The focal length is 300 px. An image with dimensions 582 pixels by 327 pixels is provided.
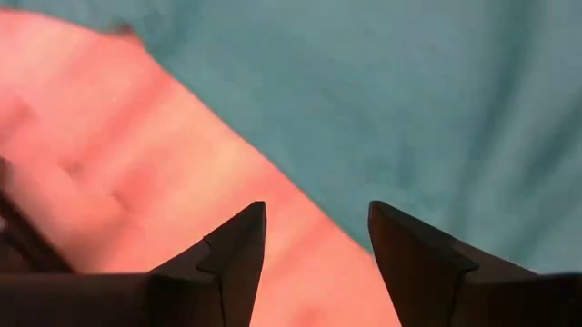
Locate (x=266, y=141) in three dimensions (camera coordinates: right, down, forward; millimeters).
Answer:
(-22, -21, 249)

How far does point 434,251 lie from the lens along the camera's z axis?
6.8cm

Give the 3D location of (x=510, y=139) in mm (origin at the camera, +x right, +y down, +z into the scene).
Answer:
(180, -22, 242)

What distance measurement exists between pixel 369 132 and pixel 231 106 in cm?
11.8

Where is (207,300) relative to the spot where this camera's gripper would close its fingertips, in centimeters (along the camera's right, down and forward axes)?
(-2.6, 0.5, -5.7)

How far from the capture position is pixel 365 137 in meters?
0.25

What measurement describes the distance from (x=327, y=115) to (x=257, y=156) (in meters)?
0.07

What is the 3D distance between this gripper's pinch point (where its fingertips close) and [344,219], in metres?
0.15

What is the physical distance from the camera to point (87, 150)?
0.823 feet

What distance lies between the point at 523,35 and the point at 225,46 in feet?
0.81

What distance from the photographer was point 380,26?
0.24m

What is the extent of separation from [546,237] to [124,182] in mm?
360

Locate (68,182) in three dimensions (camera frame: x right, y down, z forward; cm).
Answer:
(-19.5, 1.4, 25.2)

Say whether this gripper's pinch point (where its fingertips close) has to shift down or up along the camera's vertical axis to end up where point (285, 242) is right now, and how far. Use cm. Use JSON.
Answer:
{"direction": "down", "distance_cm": 4.6}

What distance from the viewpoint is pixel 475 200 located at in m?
0.24

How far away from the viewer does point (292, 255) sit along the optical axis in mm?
252

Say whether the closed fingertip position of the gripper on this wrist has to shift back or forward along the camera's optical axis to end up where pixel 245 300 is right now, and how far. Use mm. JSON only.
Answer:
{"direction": "back", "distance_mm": 30}

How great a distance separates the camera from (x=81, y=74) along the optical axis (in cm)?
24.9

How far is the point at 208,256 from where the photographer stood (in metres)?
0.07

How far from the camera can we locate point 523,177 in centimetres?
24.3

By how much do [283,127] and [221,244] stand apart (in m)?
0.18

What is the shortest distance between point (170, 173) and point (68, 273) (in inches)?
4.76
